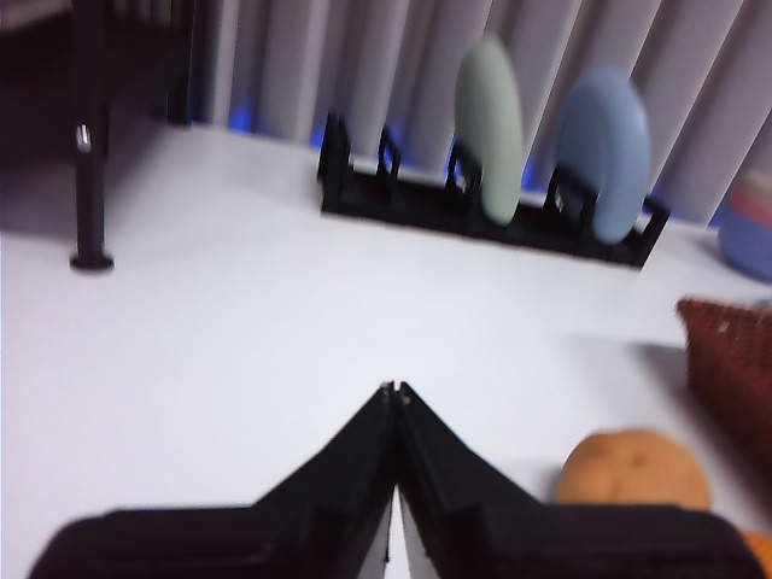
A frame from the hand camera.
1. To reach the tan potato at (625, 465) in this image, which way should the brown wicker basket at (730, 337) go vertically?
Down
2. Which sideways direction, as seen in the image, moves the gripper away from the brown wicker basket at (730, 337)?
Left
3. Would translating the tan potato at (625, 465) in the image's +x direction increase its horizontal distance from the gripper?
Yes
4. With the brown wicker basket at (730, 337) as the destination, does the tan potato at (625, 465) travel closer to the camera or farther from the camera?
Farther
